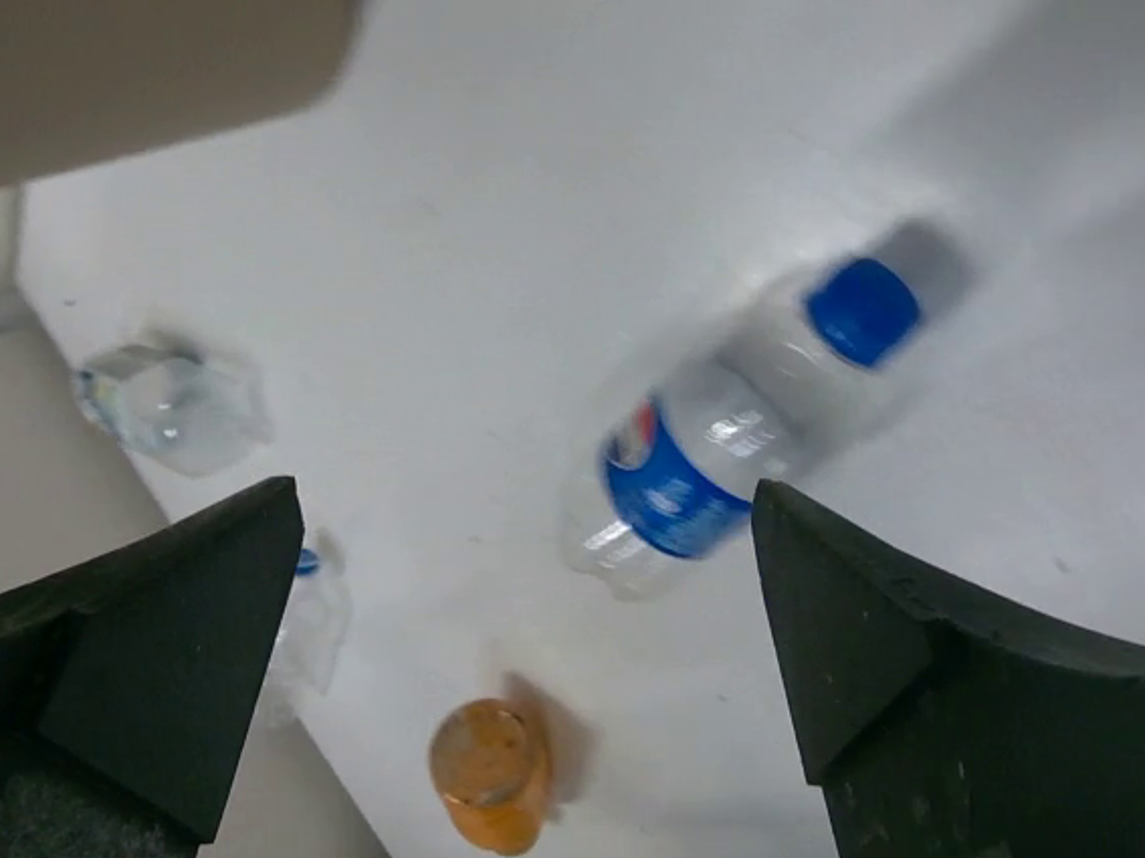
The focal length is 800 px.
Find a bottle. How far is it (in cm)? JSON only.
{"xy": [170, 408], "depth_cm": 54.7}
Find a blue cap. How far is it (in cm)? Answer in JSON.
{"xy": [863, 311], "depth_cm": 22.0}
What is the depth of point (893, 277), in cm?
22.2
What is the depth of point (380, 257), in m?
0.403
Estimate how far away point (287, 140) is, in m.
0.415
